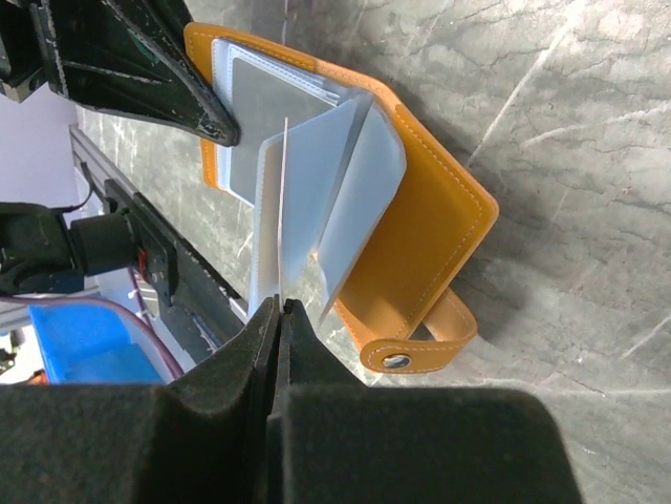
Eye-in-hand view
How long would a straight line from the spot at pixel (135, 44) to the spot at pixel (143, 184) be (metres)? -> 0.295
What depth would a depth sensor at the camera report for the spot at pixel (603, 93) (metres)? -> 0.131
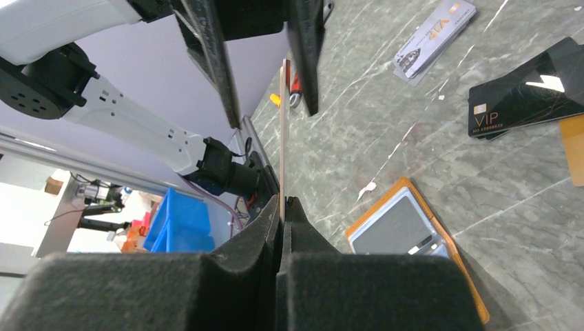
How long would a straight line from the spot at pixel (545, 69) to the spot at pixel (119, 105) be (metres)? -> 0.496
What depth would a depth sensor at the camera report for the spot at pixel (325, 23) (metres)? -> 0.632
